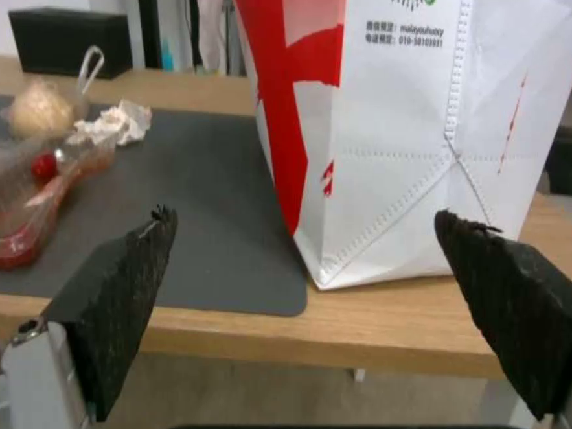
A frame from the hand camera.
Operator: Give me the direct distance from the red-and-white takeout bag near x=411, y=116 to the crumpled white tissue near x=113, y=123.
Robot: 419 millimeters
Operator: Find the depth of the crumpled white tissue near x=113, y=123.
Robot: The depth is 464 millimeters.
Operator: The red-and-white takeout bag near x=411, y=116 further away than the spot at x=65, y=201? Reply YES or NO.
Robot: NO
